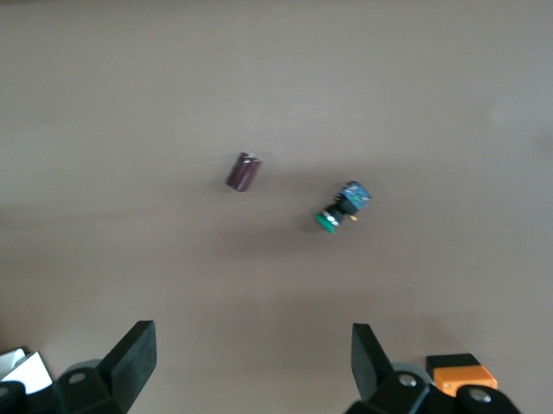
Operator: distance camera the spot at (341,208)
(in cm)
Robot: roughly 48.0cm
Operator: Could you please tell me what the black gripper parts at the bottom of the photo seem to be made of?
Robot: Probably plastic or metal
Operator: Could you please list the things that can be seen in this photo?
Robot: A maroon cylinder, a small black, blue and green object, and black gripper parts with orange and white pieces
Operator: Depth reading at pixel (28,344)? (in cm)
Robot: roughly 55.1cm
Operator: What's the camera's distance to the maroon cylinder at (244,171)? (in cm)
Robot: roughly 46.8cm
Operator: What's the z-distance of pixel (518,125) from the camera? (in cm)
Robot: roughly 47.3cm
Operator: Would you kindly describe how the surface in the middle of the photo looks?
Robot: It is plain and beige-grey, with soft, blurry shadows.
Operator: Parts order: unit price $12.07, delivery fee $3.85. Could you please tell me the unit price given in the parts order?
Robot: $12.07
